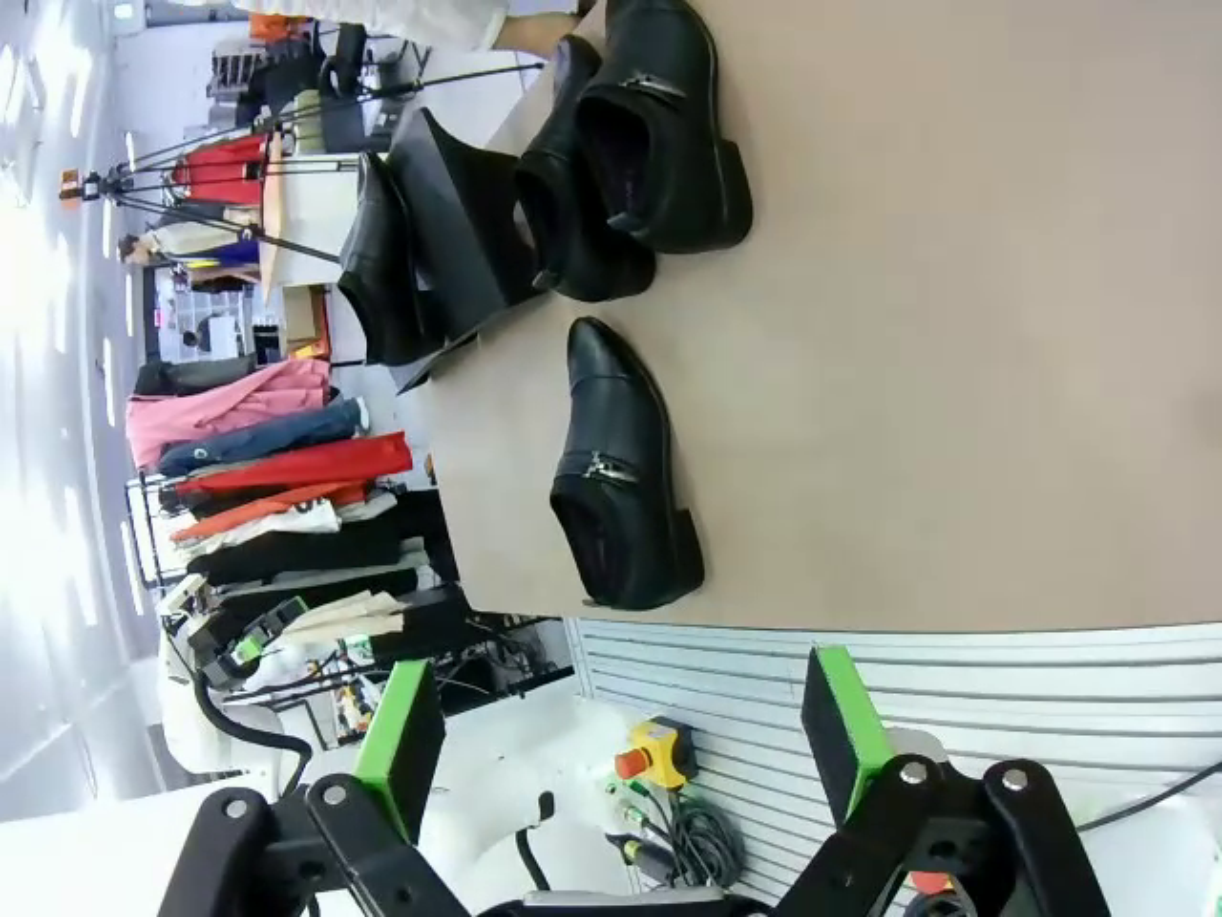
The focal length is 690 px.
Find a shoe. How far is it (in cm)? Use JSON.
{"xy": [634, 545], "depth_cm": 56.3}
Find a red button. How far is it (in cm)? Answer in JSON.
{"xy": [634, 763], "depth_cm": 87.5}
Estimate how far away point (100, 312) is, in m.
4.410
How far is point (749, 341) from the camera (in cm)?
50.3
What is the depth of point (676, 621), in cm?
64.5
